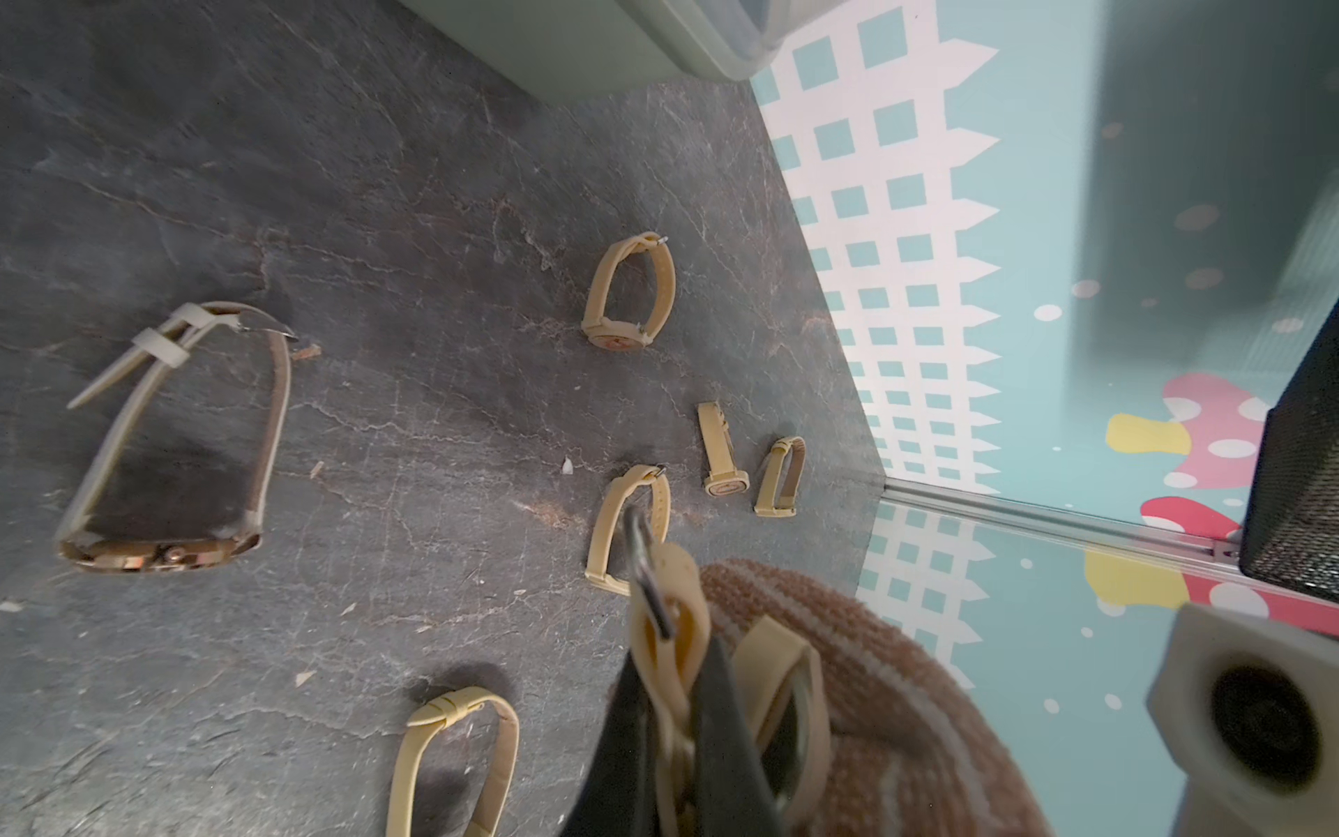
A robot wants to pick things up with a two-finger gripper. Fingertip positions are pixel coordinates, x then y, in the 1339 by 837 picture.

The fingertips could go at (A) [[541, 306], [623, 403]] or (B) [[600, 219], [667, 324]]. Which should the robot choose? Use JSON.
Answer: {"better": "B", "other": "slips"}

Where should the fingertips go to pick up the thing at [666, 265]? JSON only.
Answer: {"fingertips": [[603, 211], [637, 372]]}

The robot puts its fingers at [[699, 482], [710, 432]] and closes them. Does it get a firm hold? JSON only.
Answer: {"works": false, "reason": "too_narrow"}

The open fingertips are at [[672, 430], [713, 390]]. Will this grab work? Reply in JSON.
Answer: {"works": false, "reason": "slips"}

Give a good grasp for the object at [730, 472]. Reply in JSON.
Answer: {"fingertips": [[686, 480], [729, 442]]}

